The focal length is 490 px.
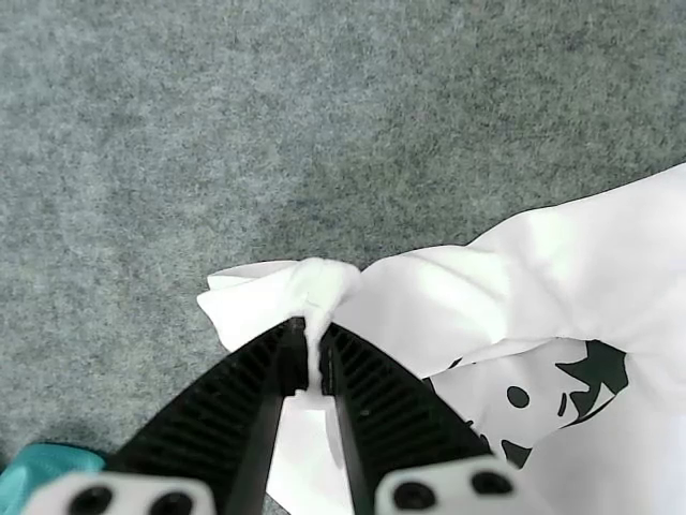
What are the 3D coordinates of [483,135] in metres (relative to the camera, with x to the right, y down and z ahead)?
(0.062, -0.047, 0.198)

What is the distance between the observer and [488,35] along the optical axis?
0.627 feet

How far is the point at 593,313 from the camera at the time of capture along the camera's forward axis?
0.19 m

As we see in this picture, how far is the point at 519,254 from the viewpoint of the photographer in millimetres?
190

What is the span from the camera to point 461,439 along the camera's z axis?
0.282 ft

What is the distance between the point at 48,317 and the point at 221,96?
0.408 feet

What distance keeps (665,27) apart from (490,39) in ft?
0.22

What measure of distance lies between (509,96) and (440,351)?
104mm

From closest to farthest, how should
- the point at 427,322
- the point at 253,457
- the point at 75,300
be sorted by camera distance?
the point at 253,457 → the point at 427,322 → the point at 75,300

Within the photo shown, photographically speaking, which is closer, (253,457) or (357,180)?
(253,457)

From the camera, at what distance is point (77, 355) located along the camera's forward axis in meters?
0.22

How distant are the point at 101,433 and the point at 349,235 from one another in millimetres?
148

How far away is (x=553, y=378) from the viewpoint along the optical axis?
191 mm

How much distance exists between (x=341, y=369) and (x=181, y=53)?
0.489 feet

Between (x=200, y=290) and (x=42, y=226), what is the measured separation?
7.2cm

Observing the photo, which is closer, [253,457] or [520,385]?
[253,457]

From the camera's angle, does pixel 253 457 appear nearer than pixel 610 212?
Yes

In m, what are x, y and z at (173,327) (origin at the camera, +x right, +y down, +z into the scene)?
(-0.070, 0.033, 0.217)

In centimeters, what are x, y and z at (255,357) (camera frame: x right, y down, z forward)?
(-1.7, 2.4, 11.3)

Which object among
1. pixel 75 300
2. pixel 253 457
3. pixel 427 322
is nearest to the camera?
pixel 253 457

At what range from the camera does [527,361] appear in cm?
19.2

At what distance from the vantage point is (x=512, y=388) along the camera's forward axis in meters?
0.19

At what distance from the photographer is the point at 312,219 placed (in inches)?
8.12
